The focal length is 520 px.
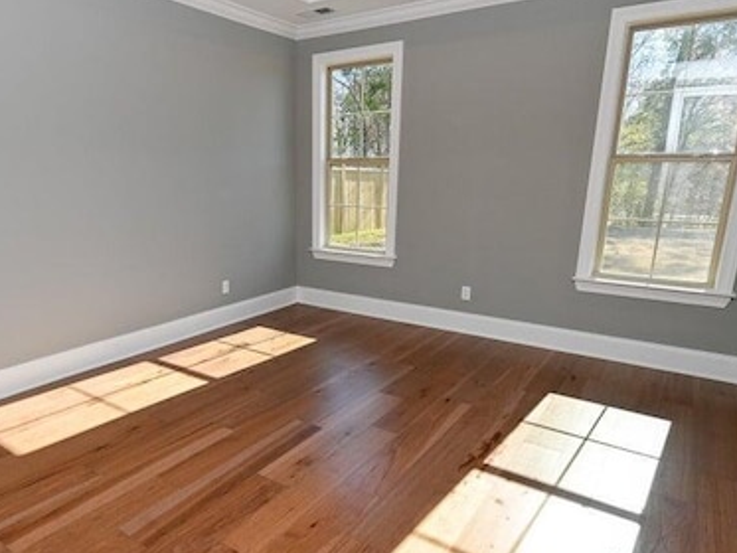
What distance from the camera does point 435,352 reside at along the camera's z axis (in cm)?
401

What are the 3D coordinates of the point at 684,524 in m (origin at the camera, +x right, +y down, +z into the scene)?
(1.22, 0.98, 2.15)

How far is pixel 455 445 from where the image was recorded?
2647 mm

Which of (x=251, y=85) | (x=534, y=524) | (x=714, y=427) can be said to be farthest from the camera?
(x=251, y=85)

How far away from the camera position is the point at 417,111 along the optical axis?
14.6ft

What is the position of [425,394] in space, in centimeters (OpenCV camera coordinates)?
(33, 73, 325)

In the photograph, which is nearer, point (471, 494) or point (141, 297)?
point (471, 494)

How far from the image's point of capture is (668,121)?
369cm

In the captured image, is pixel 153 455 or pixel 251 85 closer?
pixel 153 455

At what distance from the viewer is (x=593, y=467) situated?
2537mm

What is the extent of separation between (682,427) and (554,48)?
259 centimetres

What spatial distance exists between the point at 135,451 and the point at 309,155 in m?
3.38

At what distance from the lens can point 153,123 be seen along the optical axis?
12.1 ft

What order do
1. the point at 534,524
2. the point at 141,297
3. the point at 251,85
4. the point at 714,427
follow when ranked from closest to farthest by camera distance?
the point at 534,524, the point at 714,427, the point at 141,297, the point at 251,85

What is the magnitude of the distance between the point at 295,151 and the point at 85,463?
11.8ft

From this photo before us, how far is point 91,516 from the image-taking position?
189 centimetres

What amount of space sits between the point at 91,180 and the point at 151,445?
6.08ft

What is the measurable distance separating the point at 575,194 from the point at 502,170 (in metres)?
0.55

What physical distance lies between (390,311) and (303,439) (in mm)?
2349

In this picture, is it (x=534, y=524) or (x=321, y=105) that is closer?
(x=534, y=524)

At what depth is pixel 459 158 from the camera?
14.3ft

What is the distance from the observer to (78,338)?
3.30 metres

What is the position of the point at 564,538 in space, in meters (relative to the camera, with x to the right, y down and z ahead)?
(0.72, 1.00, 2.02)
